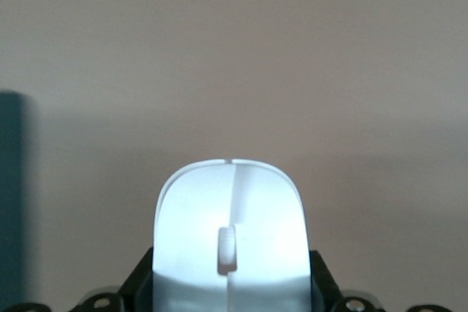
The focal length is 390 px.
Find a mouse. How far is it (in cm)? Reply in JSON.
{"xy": [232, 266], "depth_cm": 12.7}
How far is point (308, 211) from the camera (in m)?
0.27
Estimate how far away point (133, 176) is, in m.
0.27
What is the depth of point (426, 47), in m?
0.26
